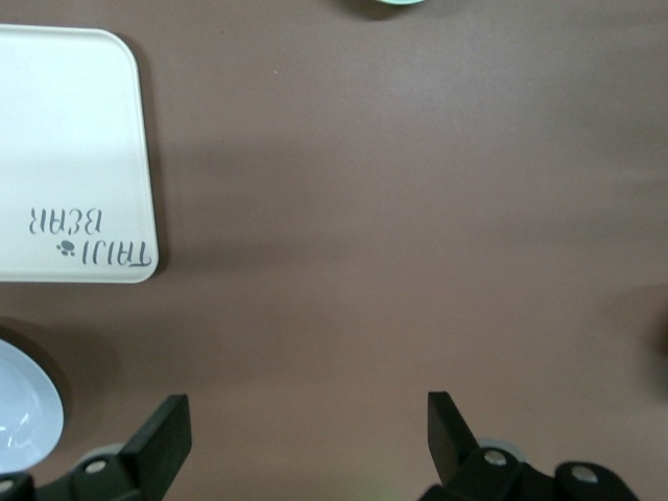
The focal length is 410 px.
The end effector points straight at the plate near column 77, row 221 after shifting 11.1 inches to the left and 2.4 inches up.
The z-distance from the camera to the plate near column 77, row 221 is 17.9 inches.
